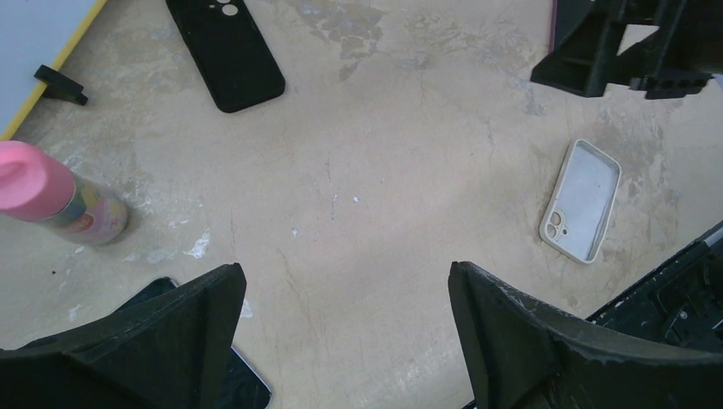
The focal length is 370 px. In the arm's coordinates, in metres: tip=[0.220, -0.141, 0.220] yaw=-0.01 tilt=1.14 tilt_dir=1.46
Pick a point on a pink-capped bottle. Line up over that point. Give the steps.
Pink-capped bottle: at (49, 198)
Where the gripper would land: (308, 298)
Error right in the image ≈ -0.165 m
Error up in the image ≈ 0.049 m
Image right, in the arm's axes = (cos(yaw), sin(yaw)) = (cos(-0.01), sin(-0.01)) = (1.000, -0.010)
Image up, in the arm's axes = (-sin(yaw), cos(yaw)) = (0.010, 1.000)
Move = error right · image right + error up · image up = -0.165 · (1.000, -0.010) + 0.049 · (0.010, 1.000) = (-0.165, 0.051) m
Target = tip + move = (0.220, -0.141) + (-0.165, 0.051) = (0.055, -0.090) m
Distance to move = √((-0.165)² + 0.051²) = 0.173 m
Lined up before moving (within 0.02 m)? 0.173 ≥ 0.02, so no
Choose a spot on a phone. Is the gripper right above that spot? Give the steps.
Phone: at (224, 42)
Where the gripper would land: (308, 298)
Error right in the image ≈ -0.102 m
Error up in the image ≈ 0.260 m
Image right, in the arm's axes = (cos(yaw), sin(yaw)) = (cos(-0.01), sin(-0.01)) = (1.000, -0.010)
Image up, in the arm's axes = (-sin(yaw), cos(yaw)) = (0.010, 1.000)
Move = error right · image right + error up · image up = -0.102 · (1.000, -0.010) + 0.260 · (0.010, 1.000) = (-0.099, 0.261) m
Target = tip + move = (0.220, -0.141) + (-0.099, 0.261) = (0.121, 0.120) m
Distance to move = √((-0.099)² + 0.261²) = 0.279 m
Lined up (within 0.02 m)? 0.279 ≥ 0.02, so no
